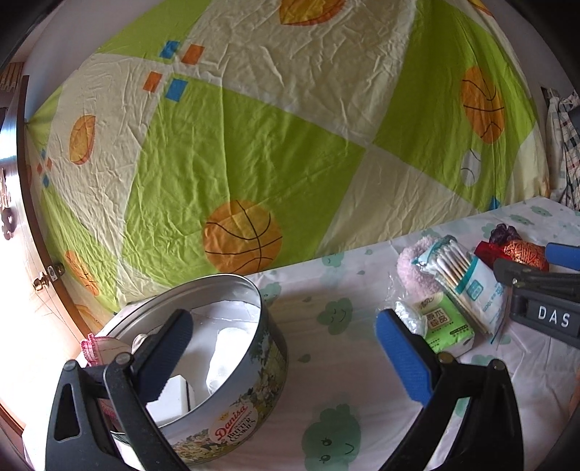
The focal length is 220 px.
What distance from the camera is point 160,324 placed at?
0.325 metres

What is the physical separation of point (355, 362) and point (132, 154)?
479 mm

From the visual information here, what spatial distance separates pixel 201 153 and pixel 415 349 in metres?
0.364

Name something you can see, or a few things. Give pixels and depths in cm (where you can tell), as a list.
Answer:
- wooden door [21,217]
- white sponge [174,398]: 15.3 cm
- round Danisa cookie tin [232,416]: 12.4 cm
- white roll [224,347]: 19.9 cm

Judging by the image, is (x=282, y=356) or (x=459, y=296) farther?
(x=282, y=356)

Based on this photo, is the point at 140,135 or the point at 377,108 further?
the point at 140,135

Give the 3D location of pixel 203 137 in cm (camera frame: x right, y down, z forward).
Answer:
(-12.7, -17.7, 30.7)

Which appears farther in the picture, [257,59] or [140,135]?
[140,135]

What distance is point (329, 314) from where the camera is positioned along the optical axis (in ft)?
0.855

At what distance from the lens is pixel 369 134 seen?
0.291m

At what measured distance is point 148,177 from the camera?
34.0 cm

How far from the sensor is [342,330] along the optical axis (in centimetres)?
22.7

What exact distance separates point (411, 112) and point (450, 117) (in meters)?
0.090

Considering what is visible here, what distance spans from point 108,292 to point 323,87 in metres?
0.714

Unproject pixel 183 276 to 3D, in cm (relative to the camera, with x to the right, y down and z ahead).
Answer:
(-21.0, 6.1, 43.3)

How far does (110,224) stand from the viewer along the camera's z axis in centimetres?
39.1

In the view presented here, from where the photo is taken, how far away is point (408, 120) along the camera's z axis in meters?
0.279

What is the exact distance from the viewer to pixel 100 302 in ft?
1.772
